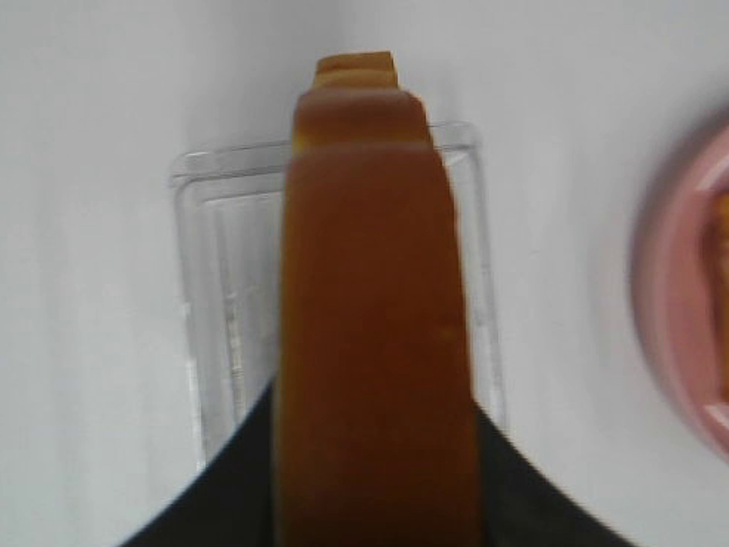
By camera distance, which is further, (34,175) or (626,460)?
(626,460)

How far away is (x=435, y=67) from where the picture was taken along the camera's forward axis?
1.181 ft

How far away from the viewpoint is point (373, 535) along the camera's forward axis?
66mm

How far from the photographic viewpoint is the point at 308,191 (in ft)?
0.236

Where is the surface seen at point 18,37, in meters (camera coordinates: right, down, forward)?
(-0.157, -0.107, 0.328)

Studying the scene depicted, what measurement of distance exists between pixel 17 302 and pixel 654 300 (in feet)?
0.990

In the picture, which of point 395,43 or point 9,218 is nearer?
point 9,218

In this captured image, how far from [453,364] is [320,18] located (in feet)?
1.028

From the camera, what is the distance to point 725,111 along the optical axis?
38.6cm

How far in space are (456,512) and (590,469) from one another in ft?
1.135

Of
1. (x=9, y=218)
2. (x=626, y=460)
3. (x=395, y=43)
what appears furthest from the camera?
(x=626, y=460)

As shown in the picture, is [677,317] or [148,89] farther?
[677,317]

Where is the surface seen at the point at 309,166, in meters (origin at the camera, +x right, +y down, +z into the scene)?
(-0.006, -0.011, 0.074)

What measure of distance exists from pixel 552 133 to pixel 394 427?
0.331 m

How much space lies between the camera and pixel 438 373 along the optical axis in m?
0.067

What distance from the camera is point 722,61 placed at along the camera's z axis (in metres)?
0.384

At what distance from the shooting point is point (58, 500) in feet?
1.116

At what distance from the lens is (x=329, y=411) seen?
0.216 feet

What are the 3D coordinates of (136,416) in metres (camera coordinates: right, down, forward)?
(-0.106, 0.066, 0.345)

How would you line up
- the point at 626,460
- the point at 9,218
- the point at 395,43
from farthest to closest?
the point at 626,460, the point at 395,43, the point at 9,218

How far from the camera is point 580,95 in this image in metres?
0.373

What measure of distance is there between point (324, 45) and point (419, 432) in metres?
0.311

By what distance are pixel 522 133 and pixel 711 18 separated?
0.395ft
